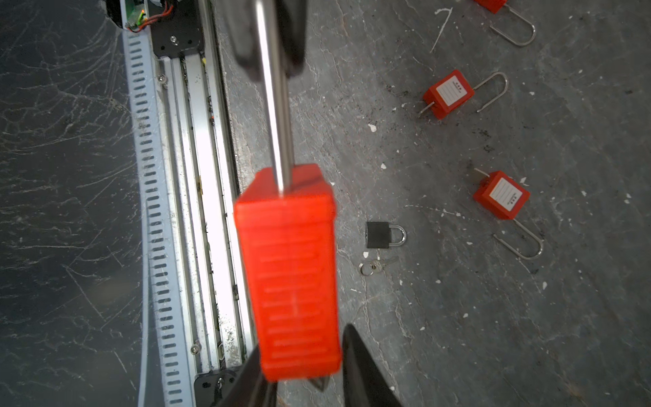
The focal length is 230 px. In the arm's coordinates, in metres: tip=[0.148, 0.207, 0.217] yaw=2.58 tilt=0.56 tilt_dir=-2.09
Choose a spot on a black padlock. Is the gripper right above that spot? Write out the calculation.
Black padlock: pixel (378, 229)
Where the gripper would land: (308, 334)
Gap right in the picture ≈ 0.082 m
Gap up in the picture ≈ 0.036 m
Picture right, in the arm's axes = (cos(yaw), sin(yaw)) = (cos(2.58), sin(2.58)) = (-0.846, 0.533)
Picture up, in the arm's axes = (-sin(yaw), cos(yaw)) = (-0.533, -0.846)
Move = gap right × picture right + gap up × picture up = 0.082 × (-0.846, 0.533) + 0.036 × (-0.533, -0.846) = (-0.089, 0.013) m
New position = tip + move = (0.148, 0.207) + (-0.089, 0.013) = (0.059, 0.220) m
Distance to move = √((-0.089)² + 0.013²) = 0.090 m
Lined up (within 0.02 m)? 0.090 ≥ 0.02, so no
